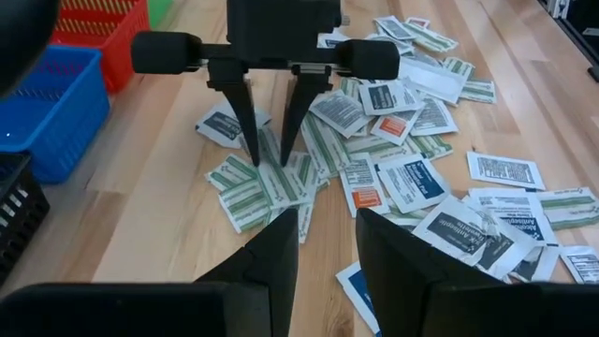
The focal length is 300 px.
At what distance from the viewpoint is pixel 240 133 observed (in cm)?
28.1

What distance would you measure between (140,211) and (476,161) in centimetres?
29.1

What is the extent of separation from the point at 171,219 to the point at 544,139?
1.162 feet

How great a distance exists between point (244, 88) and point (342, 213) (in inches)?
4.84

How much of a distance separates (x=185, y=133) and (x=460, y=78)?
29.2cm

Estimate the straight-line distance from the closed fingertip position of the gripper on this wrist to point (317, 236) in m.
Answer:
0.121

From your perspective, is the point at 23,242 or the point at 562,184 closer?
the point at 23,242

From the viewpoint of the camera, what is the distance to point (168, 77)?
0.326 meters

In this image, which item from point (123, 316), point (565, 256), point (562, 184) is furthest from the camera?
point (562, 184)

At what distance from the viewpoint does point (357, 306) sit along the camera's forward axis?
0.198 meters

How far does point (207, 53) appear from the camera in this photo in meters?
0.227

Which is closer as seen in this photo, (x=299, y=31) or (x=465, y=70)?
(x=299, y=31)

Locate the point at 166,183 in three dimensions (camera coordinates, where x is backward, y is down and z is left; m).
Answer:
(-0.247, 0.010, 0.111)

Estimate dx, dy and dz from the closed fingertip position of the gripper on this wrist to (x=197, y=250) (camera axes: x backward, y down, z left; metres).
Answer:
(-0.106, 0.037, 0.085)

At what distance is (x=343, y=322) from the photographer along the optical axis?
192 mm

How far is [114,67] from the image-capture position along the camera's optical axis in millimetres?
284

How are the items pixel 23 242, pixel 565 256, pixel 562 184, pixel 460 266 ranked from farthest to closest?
1. pixel 562 184
2. pixel 565 256
3. pixel 23 242
4. pixel 460 266

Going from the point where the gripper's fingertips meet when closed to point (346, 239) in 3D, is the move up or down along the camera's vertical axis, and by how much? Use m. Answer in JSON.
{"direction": "down", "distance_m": 0.032}

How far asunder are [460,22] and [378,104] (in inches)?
9.52

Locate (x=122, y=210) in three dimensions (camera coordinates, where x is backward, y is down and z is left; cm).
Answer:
(-23.1, 3.0, 13.8)

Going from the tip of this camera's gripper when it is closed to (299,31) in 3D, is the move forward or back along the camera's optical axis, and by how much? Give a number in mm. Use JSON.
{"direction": "forward", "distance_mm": 62}

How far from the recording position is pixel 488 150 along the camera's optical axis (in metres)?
0.286

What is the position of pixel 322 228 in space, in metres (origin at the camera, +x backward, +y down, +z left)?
(-0.231, 0.044, -0.016)

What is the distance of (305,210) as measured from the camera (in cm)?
23.6

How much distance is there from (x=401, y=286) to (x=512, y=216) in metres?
0.212

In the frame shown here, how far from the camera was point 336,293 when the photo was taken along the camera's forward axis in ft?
0.666

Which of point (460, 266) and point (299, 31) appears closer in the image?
point (460, 266)
